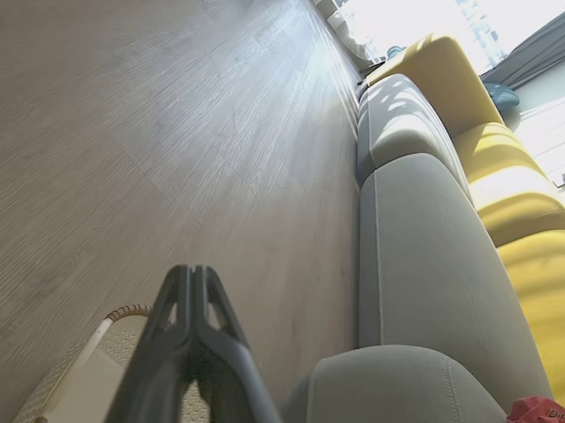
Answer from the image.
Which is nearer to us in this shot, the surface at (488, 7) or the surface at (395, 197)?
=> The surface at (395, 197)
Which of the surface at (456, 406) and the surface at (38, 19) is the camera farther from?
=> The surface at (38, 19)
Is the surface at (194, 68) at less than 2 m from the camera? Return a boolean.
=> True
